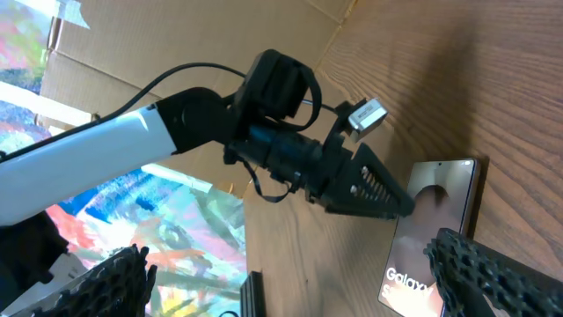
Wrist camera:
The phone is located 253 millimetres from the end effector's fingertips.
